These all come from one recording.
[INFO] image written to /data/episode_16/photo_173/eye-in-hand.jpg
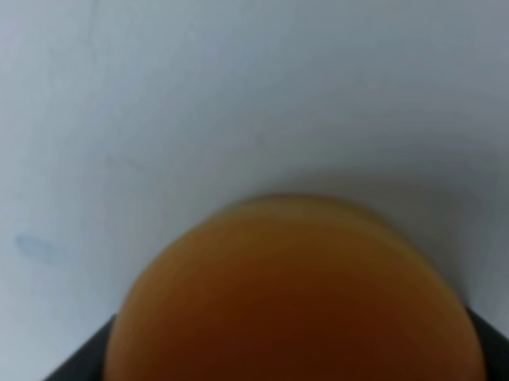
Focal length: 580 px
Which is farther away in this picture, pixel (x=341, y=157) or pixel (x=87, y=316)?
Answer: pixel (x=87, y=316)
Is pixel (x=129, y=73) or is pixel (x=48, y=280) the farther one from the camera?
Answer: pixel (x=48, y=280)
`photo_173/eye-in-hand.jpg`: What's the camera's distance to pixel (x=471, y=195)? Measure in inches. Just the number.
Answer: 4.9
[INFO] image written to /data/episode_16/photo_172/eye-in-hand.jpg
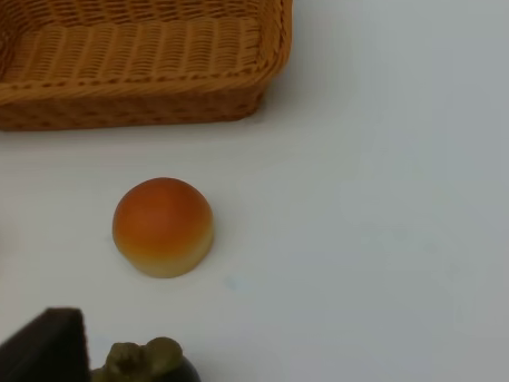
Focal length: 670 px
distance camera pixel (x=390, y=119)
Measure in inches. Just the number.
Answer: 21.1
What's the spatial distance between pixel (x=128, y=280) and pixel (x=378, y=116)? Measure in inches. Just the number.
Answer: 9.3
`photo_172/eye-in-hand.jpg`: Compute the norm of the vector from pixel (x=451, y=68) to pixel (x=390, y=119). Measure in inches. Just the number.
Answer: 3.3
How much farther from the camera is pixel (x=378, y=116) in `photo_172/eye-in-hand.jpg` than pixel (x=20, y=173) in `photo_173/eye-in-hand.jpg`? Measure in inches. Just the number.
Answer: 16.3
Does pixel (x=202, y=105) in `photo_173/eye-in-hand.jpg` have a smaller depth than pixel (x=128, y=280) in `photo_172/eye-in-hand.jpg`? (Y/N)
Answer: Y
